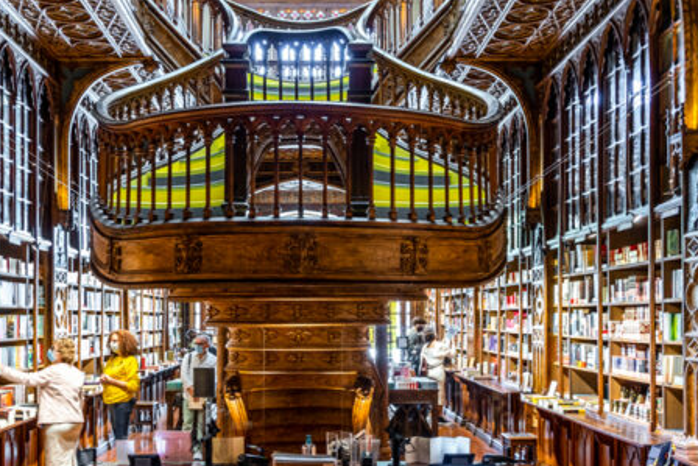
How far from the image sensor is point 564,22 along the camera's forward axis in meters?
9.57

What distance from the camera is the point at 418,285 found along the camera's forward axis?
17.6 feet

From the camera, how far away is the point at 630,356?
8230 mm

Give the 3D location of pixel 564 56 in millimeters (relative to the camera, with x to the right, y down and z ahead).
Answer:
(2198, -1797, 10018)

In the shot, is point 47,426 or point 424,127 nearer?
point 424,127

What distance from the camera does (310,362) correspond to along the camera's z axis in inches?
269

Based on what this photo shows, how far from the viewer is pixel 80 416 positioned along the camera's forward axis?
797cm

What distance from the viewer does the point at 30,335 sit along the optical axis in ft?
31.4

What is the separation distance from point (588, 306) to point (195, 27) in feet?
21.8

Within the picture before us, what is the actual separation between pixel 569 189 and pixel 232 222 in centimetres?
587

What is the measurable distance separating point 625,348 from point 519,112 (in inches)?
170

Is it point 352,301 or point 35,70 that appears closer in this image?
point 352,301

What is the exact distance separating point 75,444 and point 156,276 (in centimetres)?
354

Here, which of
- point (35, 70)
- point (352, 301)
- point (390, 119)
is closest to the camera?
point (390, 119)

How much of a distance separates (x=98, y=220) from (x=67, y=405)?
10.1ft

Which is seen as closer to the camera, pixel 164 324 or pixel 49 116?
pixel 49 116

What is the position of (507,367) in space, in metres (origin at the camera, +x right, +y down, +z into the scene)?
(2.02, 1.71, 12.70)

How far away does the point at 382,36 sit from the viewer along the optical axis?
11.8 m

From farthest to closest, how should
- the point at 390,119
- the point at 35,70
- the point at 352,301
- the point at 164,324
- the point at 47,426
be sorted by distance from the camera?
the point at 164,324 > the point at 35,70 > the point at 47,426 > the point at 352,301 > the point at 390,119

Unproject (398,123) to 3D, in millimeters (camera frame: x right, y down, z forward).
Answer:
(259, -578, 5177)

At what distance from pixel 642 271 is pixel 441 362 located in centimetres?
462

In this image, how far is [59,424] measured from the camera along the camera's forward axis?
26.0 feet

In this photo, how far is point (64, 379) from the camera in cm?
788
